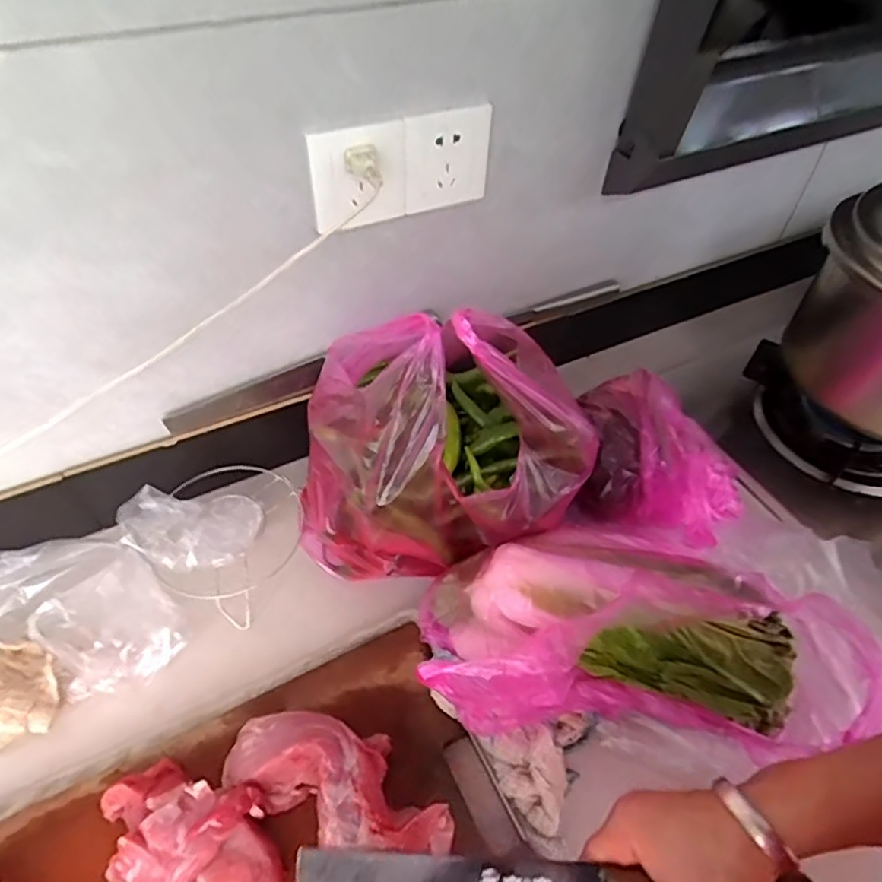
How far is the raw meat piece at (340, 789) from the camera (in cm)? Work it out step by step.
Endpoints: (229, 751), (454, 834)
True span ≈ 18.4 cm
Span in the image = √((454 − 229)² + (834 − 751)²) = 240 px
Focal length ≈ 600 px
Depth = focal length × true span ÷ span in the image = 600 × 18.4 ÷ 240 = 46.0 cm
